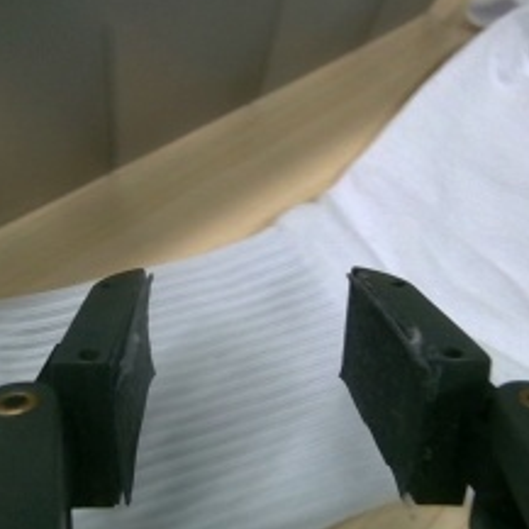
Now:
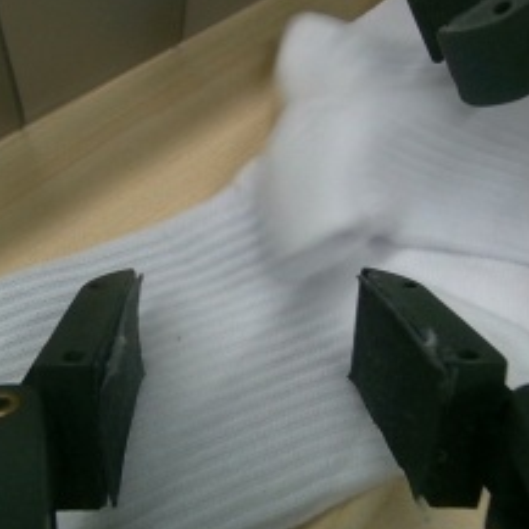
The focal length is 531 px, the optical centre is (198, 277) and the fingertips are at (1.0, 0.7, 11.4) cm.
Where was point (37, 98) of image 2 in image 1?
[129, 147]
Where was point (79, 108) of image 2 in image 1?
[162, 157]
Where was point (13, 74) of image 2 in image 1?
[113, 126]
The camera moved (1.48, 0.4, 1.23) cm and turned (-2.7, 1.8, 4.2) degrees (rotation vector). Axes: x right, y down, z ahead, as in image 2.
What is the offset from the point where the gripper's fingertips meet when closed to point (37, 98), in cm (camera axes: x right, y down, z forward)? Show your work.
In image 1: (129, 147)
Lens distortion: small
Corrected for the turn = (129, 147) rotated by (2.7, -1.8, -4.2) degrees = (101, 126)
Shift in x = 101 − 37 = 64 px
Pixels from centre = 101 − 198 = -97 px
Depth = (focal length × move right − pixels from centre × move ahead) ÷ shift = (531 × 1.48 − (-97) × 1.23) ÷ 64 = (785.88 − (-119.31)) ÷ 64 = 905.19 ÷ 64 = 14.1 cm
Right of the camera = (x − centre x) × depth ÷ focal length = (37 − 198) × 14.1 ÷ 531 = -4.3 cm
Down from the camera = (y − centre y) × depth ÷ focal length = (98 − 277) × 14.1 ÷ 531 = -4.8 cm
Offset = (right, down, depth) − fingertips = (-4.3, -4.8, 14.1) − (1.0, 0.7, 11.4) = (-5.3, -5.5, 2.7) cm
Would closing now pinch that exact spot? no
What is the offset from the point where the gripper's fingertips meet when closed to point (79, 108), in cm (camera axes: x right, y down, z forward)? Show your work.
In image 1: (162, 157)
Lens distortion: small
Corrected for the turn = (162, 157) rotated by (2.7, -1.8, -4.2) degrees = (135, 134)
Shift in x = 135 − 79 = 56 px
Pixels from centre = 135 − 198 = -63 px
Depth = (focal length × move right − pixels from centre × move ahead) ÷ shift = (531 × 1.48 − (-63) × 1.23) ÷ 56 = (785.88 − (-77.49)) ÷ 56 = 863.37 ÷ 56 = 15.4 cm
Right of the camera = (x − centre x) × depth ÷ focal length = (79 − 198) × 15.4 ÷ 531 = -3.5 cm
Down from the camera = (y − centre y) × depth ÷ focal length = (108 − 277) × 15.4 ÷ 531 = -4.9 cm
Offset = (right, down, depth) − fingertips = (-3.5, -4.9, 15.4) − (1.0, 0.7, 11.4) = (-4.5, -5.6, 4.0) cm
Would closing now pinch that exact spot? no
